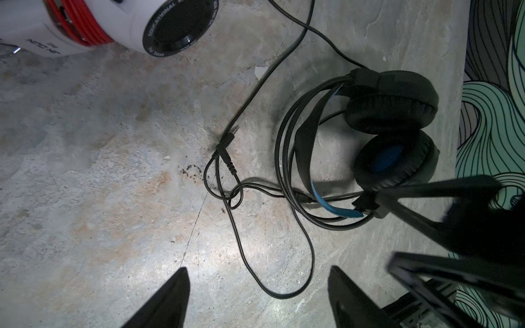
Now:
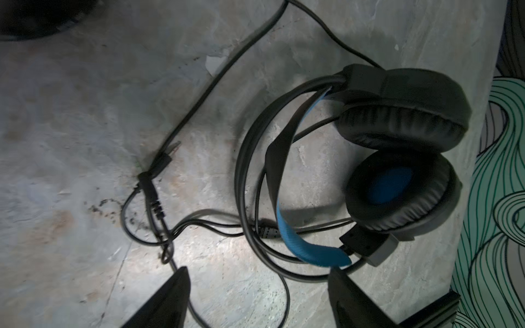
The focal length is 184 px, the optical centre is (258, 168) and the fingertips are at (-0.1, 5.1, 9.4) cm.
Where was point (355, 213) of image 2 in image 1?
[362, 180]
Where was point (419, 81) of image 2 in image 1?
[403, 78]
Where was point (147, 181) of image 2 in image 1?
[223, 149]
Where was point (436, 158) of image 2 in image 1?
[419, 133]
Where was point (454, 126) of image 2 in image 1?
[427, 106]
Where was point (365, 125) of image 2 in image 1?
[367, 110]
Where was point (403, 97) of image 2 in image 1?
[392, 88]
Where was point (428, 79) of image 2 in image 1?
[409, 76]
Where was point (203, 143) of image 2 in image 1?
[252, 127]
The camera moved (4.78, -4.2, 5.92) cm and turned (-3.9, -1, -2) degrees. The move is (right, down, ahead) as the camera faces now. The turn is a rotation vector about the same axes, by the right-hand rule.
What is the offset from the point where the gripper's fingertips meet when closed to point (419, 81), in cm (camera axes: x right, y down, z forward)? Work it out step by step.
Same point in image 1: (403, 78)
Lens distortion: small, but non-square pixels can throw off triangulation
Estimated depth ~ 14.2 cm
Right of the camera ~ 12.5 cm
Down from the camera ~ -6.3 cm
Offset = (right, down, depth) - fingertips = (12.5, -6.3, 14.2) - (-0.1, 5.1, 9.4) = (12.6, -11.4, 4.8) cm
Between the fingers? no
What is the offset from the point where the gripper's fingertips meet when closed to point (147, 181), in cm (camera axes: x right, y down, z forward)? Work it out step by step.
Same point in image 1: (223, 149)
Lens distortion: small
With the camera's turn undone = (223, 149) rotated by (3.9, 1, 2) degrees = (227, 135)
Shift in x = 227 - 147 = 80 px
Pixels from centre = 227 - 258 = -31 px
Depth = (focal length * move right - pixels from centre * move ahead) / shift = (184 * 4.78 - (-31) * 5.92) / 80 = (879.52 - (-183.52)) / 80 = 1063.04 / 80 = 13.3 cm
Right of the camera = (x - centre x) * depth / focal length = (147 - 258) * 13.3 / 184 = -8.0 cm
Down from the camera = (y - centre y) * depth / focal length = (181 - 168) * 13.3 / 184 = 0.9 cm
Offset = (right, down, depth) - fingertips = (-8.0, 0.9, 13.3) - (-0.1, 5.1, 9.4) = (-7.9, -4.2, 3.9) cm
Between the fingers? no
